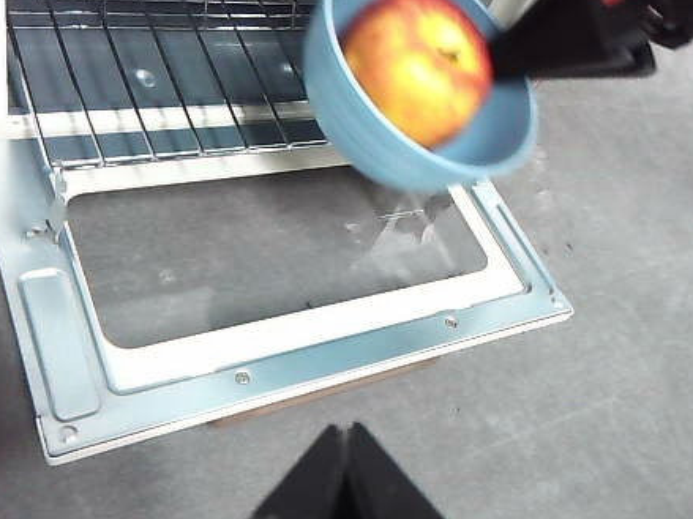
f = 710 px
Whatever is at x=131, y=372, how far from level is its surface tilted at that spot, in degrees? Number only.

10

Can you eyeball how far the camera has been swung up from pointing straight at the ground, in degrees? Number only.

40

